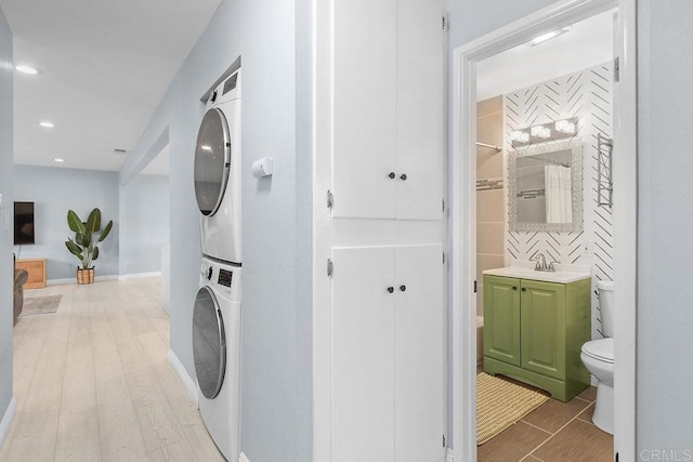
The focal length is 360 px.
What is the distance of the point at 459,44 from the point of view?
5.66 ft

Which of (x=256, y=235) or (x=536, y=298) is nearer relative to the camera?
(x=256, y=235)

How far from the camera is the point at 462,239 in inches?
68.2

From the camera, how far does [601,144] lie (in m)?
2.77

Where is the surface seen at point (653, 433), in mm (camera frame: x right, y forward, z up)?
(965, 1136, -636)

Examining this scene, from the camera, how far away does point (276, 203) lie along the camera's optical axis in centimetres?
147

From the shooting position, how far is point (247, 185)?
1.71 metres

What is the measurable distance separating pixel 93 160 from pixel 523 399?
784 cm

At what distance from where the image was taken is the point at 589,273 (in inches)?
111

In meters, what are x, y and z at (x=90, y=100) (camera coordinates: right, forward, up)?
(-2.52, 3.55, 1.29)

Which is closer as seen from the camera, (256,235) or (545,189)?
(256,235)

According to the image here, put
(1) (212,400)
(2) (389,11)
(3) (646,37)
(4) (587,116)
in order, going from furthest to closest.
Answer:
(4) (587,116) > (1) (212,400) > (2) (389,11) > (3) (646,37)

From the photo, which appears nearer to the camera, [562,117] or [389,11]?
[389,11]

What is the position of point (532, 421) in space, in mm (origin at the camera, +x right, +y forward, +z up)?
(1154, 2246, -1184)

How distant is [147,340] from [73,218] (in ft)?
17.5

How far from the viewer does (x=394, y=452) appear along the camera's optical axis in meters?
1.53

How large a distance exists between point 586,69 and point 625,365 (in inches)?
102

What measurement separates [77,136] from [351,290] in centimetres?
545

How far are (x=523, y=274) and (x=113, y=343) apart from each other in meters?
3.95

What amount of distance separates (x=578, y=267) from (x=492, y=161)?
3.92 ft

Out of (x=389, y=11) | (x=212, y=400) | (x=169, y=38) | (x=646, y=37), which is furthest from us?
(x=169, y=38)

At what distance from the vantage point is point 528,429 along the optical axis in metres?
2.16

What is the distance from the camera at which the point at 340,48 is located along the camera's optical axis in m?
1.35
